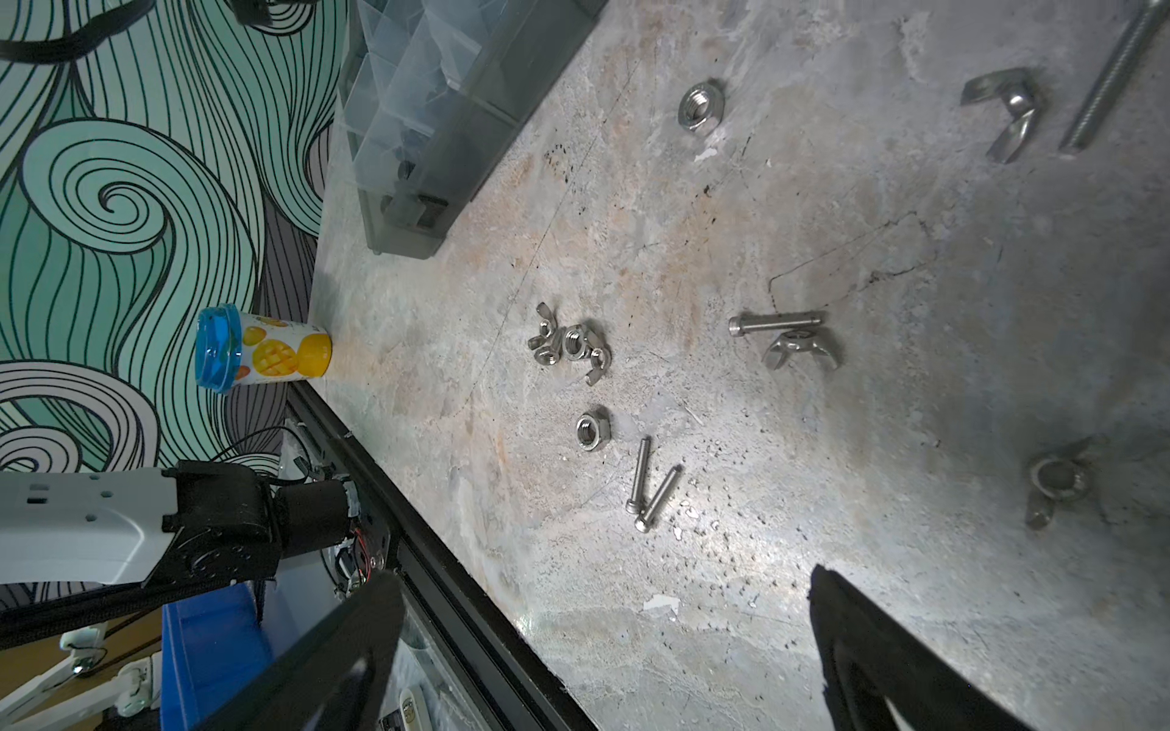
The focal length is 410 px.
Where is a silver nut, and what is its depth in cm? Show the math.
Position in the image: (701, 108)
Edge pixels: (690, 131), (714, 86)
Size in pixels = sqrt((714 - 690)^2 + (131 - 86)^2) = 51 px
Actual size: about 2.4 cm
Distance = focal length * actual size / size in pixels = 410 * 2.4 / 51 = 19.3 cm
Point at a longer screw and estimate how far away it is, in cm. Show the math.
Position in the image: (648, 516)
Edge pixels: (639, 531), (674, 465)
Size in pixels = sqrt((674 - 639)^2 + (531 - 465)^2) = 75 px
Actual size: about 3.6 cm
Distance = focal length * actual size / size in pixels = 410 * 3.6 / 75 = 19.7 cm
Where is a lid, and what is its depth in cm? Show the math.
Position in the image: (217, 331)
Edge pixels: (215, 390), (222, 304)
Size in pixels = sqrt((222 - 215)^2 + (390 - 304)^2) = 86 px
Actual size: about 9.1 cm
Distance = focal length * actual size / size in pixels = 410 * 9.1 / 86 = 43.4 cm
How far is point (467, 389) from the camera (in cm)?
32.1
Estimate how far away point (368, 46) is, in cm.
32.6
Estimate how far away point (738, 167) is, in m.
0.185
